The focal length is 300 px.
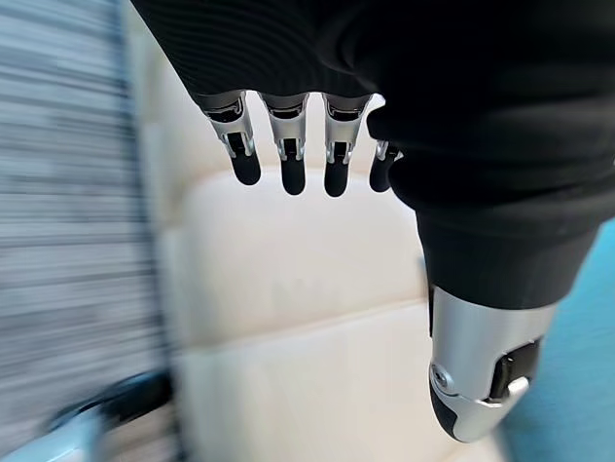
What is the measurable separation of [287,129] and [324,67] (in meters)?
0.073

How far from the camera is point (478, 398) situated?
0.219ft

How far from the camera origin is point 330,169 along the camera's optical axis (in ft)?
0.562

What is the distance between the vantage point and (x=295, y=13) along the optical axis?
57mm

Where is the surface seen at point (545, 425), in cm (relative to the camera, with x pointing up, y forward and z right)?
(-23.9, 35.3, 29.3)

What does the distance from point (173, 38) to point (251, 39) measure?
19 mm

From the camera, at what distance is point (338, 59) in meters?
0.065

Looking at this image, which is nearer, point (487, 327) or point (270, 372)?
point (487, 327)

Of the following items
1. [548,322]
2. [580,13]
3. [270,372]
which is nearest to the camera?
[580,13]

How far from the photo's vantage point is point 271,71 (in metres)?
0.079

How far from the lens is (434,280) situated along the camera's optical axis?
0.069 m

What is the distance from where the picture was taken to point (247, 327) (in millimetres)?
302

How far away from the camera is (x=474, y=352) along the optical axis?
0.064m

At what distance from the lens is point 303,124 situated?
0.491 ft

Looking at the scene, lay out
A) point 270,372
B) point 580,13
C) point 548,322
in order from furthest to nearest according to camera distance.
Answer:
point 270,372, point 548,322, point 580,13

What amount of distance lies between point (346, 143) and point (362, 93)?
72mm

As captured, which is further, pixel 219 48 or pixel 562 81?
pixel 219 48

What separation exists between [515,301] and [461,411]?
33 millimetres

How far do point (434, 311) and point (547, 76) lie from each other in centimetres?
5.1

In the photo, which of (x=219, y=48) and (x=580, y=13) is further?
(x=219, y=48)

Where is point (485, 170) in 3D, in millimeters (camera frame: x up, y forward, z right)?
(10, 52, 30)

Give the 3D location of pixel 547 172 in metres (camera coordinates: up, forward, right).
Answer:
(0.009, 0.048, 0.038)

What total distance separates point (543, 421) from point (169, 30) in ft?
1.680
